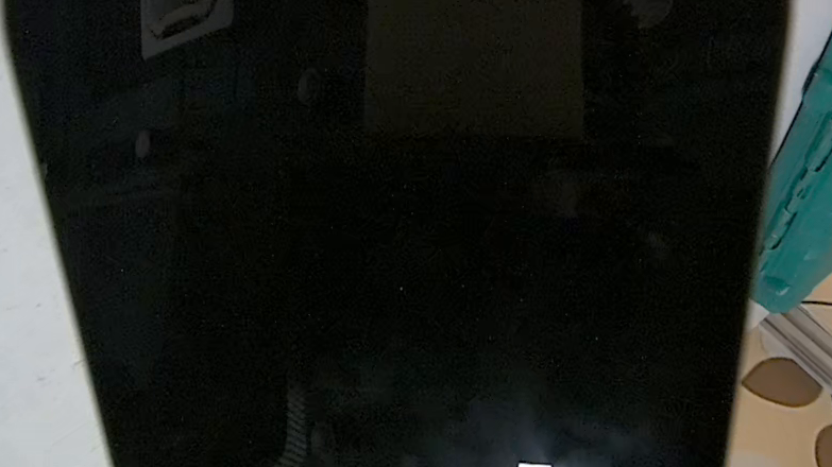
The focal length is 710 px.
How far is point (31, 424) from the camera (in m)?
0.20
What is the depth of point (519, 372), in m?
0.08
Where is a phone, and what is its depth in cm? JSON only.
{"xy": [402, 105], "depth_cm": 7.1}
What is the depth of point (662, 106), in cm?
7.0
